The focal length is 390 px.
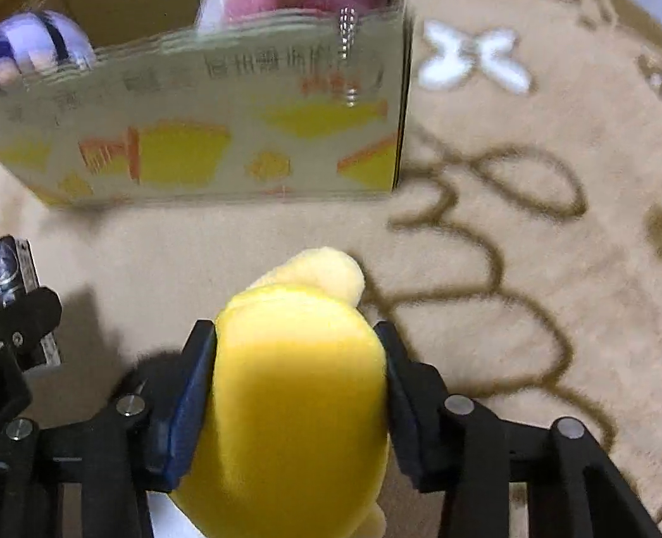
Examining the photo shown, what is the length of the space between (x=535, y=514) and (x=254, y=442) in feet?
0.23

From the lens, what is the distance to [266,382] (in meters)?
0.09

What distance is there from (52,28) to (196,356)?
18.2cm

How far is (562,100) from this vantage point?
218 millimetres

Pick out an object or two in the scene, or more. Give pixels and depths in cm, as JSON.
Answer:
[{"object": "yellow plush", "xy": [297, 419], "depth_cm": 9.1}]

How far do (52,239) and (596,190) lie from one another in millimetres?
351

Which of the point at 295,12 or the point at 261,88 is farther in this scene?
the point at 261,88

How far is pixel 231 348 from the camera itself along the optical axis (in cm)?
9.9

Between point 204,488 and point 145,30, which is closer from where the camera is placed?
point 204,488

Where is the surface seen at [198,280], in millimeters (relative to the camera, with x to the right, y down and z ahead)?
(-70, 7, 198)

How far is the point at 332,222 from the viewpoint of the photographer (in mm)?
205

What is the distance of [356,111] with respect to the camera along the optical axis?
5.93 inches

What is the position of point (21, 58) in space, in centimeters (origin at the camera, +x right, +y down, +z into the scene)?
(-14.3, -9.6, 11.9)

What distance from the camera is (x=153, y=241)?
210mm

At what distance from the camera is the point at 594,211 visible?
7.30 inches

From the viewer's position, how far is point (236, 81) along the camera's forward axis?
13.4cm

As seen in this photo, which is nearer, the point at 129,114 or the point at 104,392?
the point at 129,114

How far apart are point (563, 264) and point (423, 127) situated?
116mm
